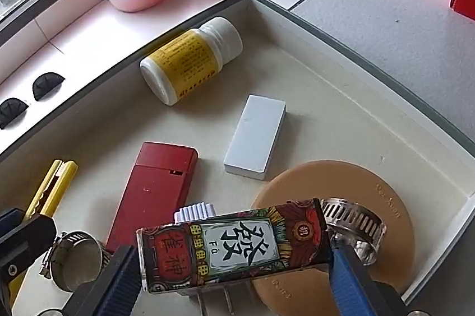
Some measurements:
If you trim the photo inward from its left edge, which gets cut off first, the white block at (254, 136) or the tan disc? Return JSON. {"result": "the white block"}
Measuring distance in pixels from the image's bottom edge, which of the tan disc or the white block at (254, 136) is closer? Return JSON. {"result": "the tan disc"}
If the white block at (254, 136)'s image x-coordinate (increasing rightward) were mistakenly reported using the tan disc's, would the value be too large or too small? Return JSON. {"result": "too large"}
Suppose the image is a map with north at the bottom. Is the tan disc north of the white block at (254, 136)? Return JSON. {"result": "yes"}
